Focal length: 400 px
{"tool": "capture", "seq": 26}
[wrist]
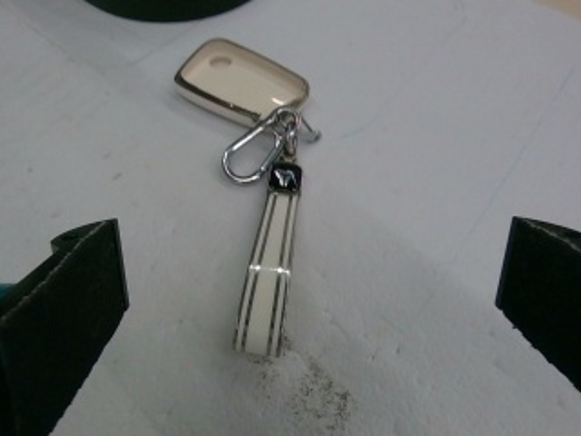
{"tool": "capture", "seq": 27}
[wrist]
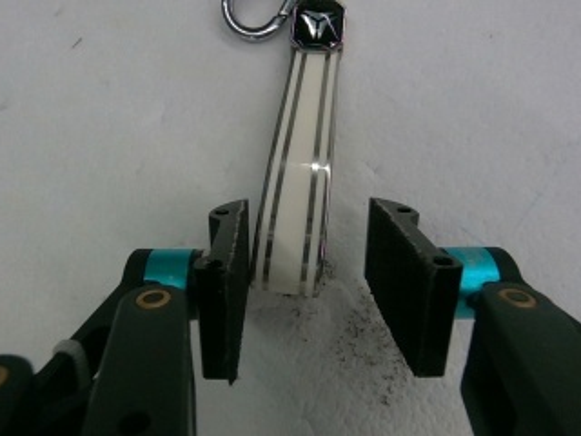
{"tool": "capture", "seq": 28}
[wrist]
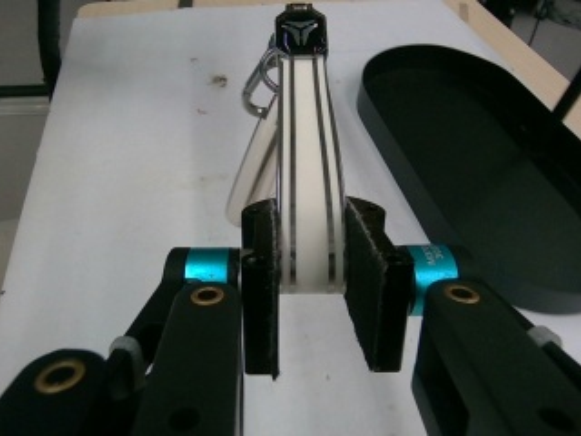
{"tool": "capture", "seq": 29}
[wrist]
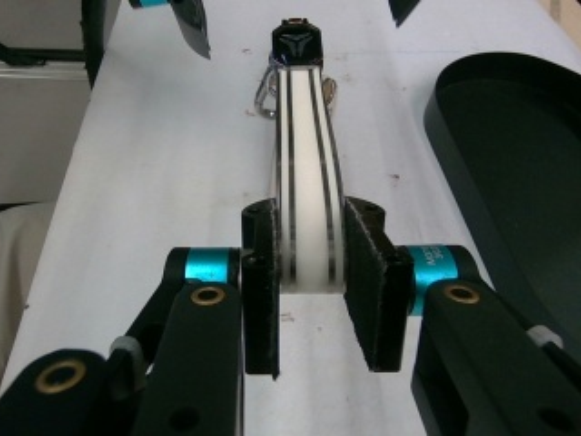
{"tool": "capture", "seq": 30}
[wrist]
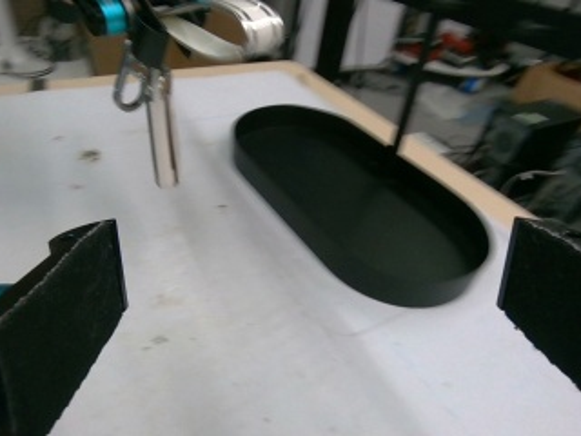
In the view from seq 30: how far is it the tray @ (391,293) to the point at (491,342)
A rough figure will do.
Roughly 78 mm
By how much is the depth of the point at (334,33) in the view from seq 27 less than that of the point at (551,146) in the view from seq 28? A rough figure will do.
241 mm
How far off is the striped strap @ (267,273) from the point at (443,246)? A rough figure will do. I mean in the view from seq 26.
Roughly 83 mm
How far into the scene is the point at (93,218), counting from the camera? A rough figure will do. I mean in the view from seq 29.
Roughly 277 mm
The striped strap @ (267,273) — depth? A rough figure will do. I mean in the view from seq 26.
Roughly 156 mm
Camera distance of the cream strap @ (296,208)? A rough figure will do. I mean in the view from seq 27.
Roughly 101 mm
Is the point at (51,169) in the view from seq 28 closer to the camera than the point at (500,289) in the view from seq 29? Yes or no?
No
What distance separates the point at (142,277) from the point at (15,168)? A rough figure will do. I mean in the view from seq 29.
Roughly 1074 mm
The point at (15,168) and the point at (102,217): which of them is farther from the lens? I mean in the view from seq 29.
The point at (15,168)
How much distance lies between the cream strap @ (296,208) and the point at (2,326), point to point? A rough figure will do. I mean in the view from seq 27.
Roughly 97 mm
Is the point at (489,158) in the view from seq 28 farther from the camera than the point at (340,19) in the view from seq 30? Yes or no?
No
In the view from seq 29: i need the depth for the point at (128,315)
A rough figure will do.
Roughly 239 mm
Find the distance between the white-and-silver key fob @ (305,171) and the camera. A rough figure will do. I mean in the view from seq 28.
Roughly 90 mm
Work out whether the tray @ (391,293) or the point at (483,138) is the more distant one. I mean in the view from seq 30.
The point at (483,138)
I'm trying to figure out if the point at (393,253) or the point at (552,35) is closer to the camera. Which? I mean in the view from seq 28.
The point at (393,253)
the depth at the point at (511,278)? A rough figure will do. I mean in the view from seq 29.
Roughly 247 mm
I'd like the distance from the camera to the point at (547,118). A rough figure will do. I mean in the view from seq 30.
Roughly 1520 mm
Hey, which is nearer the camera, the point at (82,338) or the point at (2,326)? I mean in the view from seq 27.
The point at (82,338)
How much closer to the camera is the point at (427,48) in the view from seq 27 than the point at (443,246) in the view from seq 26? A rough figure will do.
56 mm
